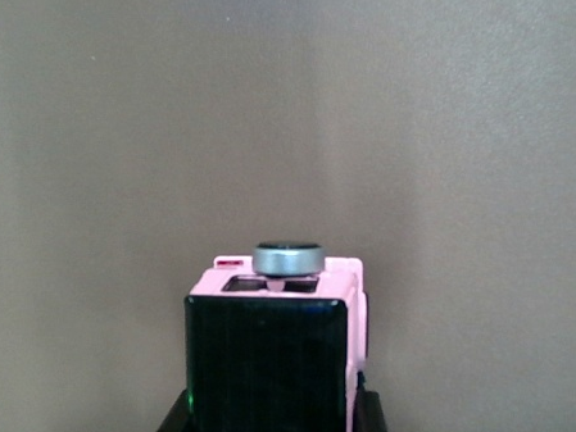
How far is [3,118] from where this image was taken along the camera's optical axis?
0.19 metres

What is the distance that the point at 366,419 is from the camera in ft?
0.44

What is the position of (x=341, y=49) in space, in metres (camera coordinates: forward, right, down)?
(0.166, 0.018, -0.055)

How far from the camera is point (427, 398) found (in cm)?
16.4

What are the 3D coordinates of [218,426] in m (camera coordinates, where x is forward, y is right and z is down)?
(0.127, -0.018, 0.054)

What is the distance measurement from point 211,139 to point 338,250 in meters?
0.06

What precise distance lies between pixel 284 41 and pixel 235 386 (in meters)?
0.11

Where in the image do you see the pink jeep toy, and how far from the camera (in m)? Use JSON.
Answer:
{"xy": [273, 390], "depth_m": 0.124}

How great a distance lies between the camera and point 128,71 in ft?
0.58

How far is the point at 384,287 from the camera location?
0.544 ft

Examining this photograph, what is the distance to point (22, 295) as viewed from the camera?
0.613 feet

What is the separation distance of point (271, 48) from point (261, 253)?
73 mm

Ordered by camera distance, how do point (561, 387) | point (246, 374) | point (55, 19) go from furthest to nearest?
point (55, 19)
point (561, 387)
point (246, 374)

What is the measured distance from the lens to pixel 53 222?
0.604 feet

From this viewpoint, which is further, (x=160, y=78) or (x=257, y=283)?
(x=160, y=78)

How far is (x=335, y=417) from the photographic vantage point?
0.12 m

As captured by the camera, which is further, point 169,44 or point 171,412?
point 169,44

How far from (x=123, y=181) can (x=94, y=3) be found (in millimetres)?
63
